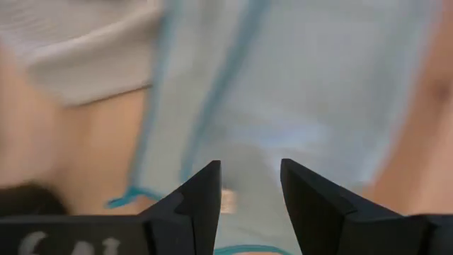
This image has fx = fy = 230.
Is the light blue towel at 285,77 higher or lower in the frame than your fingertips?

In the frame, the light blue towel at 285,77 appears higher than the fingertips.

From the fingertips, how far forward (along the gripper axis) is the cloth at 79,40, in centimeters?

Looks like 8.3 centimeters.

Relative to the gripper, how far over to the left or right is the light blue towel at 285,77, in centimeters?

3.1 centimeters to the right, approximately.

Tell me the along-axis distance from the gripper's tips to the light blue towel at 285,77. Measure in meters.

Roughly 0.074 meters ahead of the tips.

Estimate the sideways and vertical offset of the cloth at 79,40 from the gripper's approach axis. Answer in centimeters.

The gripper should go 12.0 centimeters to the left and 6.1 centimeters up.

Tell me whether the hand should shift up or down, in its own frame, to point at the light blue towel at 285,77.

Shift up.

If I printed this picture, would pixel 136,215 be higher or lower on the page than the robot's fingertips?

In the picture, pixel 136,215 appears lower than the robot's fingertips.

